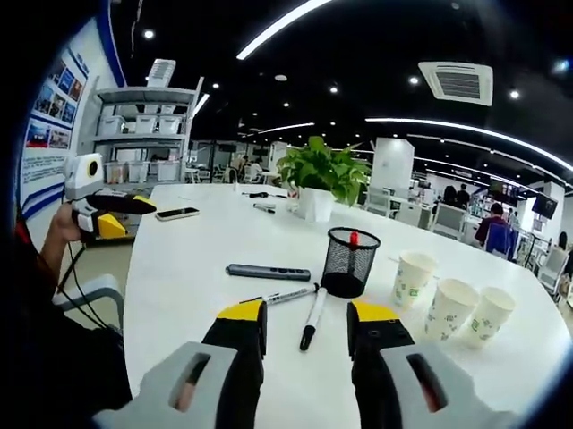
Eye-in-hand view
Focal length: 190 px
Query: Which is further off, the spot at column 303, row 336 or the spot at column 264, row 285?
A) the spot at column 303, row 336
B) the spot at column 264, row 285
Result: B
Query: What is the direct line distance between the spot at column 226, row 238 and the spot at column 303, row 336?
A) 72.0cm
B) 34.1cm
Result: B
Query: How far off is the spot at column 226, row 238 from whoever took this picture?
A) 85.7cm
B) 12.9cm
C) 45.6cm
D) 24.3cm
Result: C
Query: Camera-wise, the spot at column 261, row 254 or the spot at column 265, row 362, which is closer?
A) the spot at column 261, row 254
B) the spot at column 265, row 362
Result: B
Query: Depth of the spot at column 324, row 91 minus depth of the spot at column 354, row 248?
A) 294.7cm
B) 84.2cm
C) 45.0cm
D) 157.5cm
Result: A
Query: Determine the distance from the spot at column 261, row 254 to the spot at column 265, row 362.
A) 39.7cm
B) 58.5cm
C) 26.9cm
D) 86.3cm
Result: C
